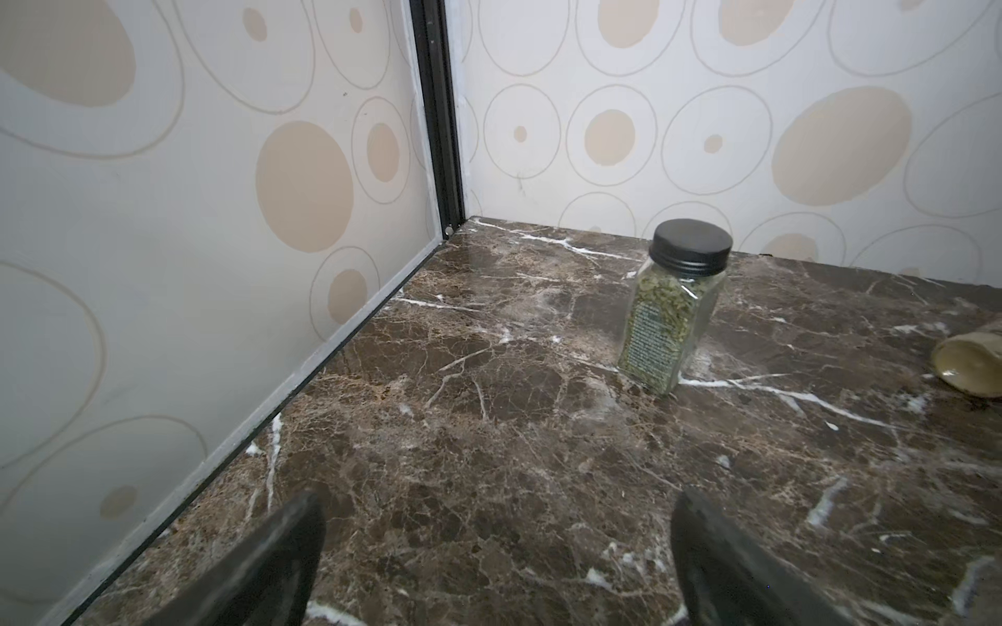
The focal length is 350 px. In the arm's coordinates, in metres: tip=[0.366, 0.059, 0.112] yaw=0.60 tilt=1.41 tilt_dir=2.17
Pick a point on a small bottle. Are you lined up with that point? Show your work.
Small bottle: at (680, 279)
Where the gripper would land if lowered straight down: below the picture
Gap right in the picture ≈ 0.108 m
Gap up in the picture ≈ 0.126 m
Picture right, in the arm's axes = (cos(yaw), sin(yaw)) = (cos(0.60), sin(0.60)) = (0.825, 0.565)
Picture up, in the arm's axes = (-sin(yaw), cos(yaw)) = (-0.565, 0.825)
Move = gap right × picture right + gap up × picture up = 0.108 × (0.825, 0.565) + 0.126 × (-0.565, 0.825) = (0.018, 0.165) m
Goal = tip + move = (0.366, 0.059) + (0.018, 0.165) = (0.384, 0.224) m
Length of the move = √(0.018² + 0.165²) = 0.166 m
Lined up (within 0.02 m)? 0.166 ≥ 0.02, so no
